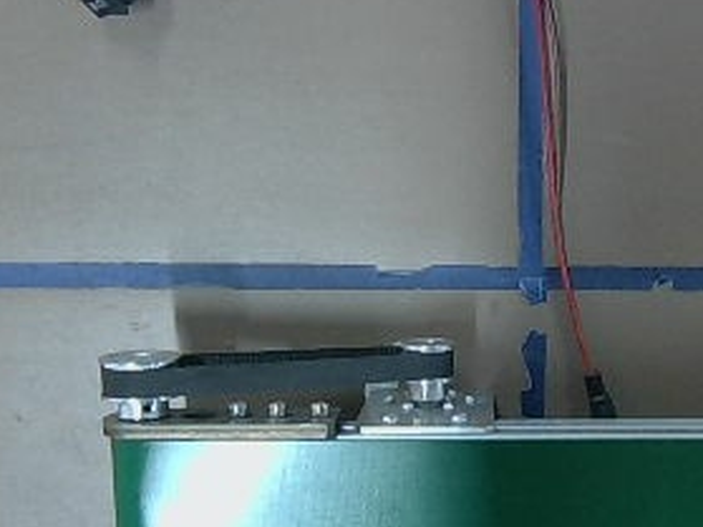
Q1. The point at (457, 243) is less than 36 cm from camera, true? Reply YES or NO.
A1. NO

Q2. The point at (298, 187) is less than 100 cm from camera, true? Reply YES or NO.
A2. YES

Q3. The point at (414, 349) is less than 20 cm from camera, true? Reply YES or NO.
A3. NO

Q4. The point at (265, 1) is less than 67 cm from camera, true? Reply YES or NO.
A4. YES

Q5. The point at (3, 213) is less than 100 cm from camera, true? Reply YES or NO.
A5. YES

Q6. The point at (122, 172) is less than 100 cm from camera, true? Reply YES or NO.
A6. YES

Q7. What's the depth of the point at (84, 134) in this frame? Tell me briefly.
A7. From the lens, the point at (84, 134) is about 47.7 cm away.

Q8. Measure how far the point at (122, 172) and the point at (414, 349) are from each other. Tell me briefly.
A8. Going straight from the point at (122, 172) to the point at (414, 349) covers 13.7 cm.

